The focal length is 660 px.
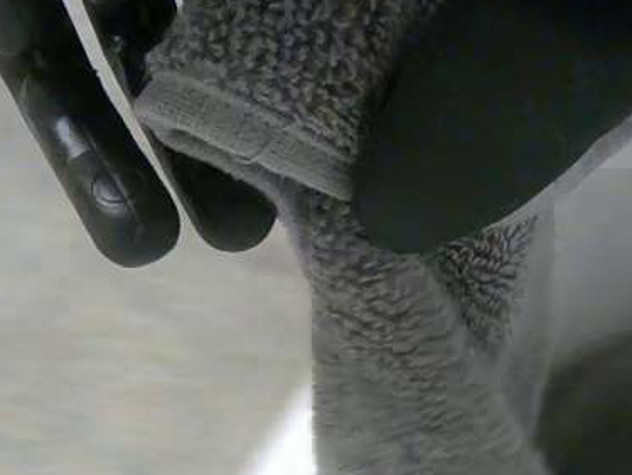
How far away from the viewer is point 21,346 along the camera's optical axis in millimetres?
588

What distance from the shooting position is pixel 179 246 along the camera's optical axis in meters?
0.639

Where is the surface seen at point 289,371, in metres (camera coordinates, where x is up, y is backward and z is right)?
(-0.135, -0.661, -0.027)

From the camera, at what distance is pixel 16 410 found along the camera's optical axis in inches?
22.90

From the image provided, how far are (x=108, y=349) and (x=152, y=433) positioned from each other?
0.294 feet

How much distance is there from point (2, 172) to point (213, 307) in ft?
0.749

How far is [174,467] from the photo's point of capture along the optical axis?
61.8 centimetres

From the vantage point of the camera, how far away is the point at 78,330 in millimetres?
604

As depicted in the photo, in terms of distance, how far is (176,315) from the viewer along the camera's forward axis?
2.075 ft

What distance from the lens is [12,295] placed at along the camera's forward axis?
590 millimetres

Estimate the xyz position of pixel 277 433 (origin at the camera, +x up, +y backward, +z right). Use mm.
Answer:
(-195, -651, -38)

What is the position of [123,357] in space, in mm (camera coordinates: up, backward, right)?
(-113, -614, -179)

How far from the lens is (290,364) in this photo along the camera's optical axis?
0.662 metres

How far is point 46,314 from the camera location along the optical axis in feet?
1.959
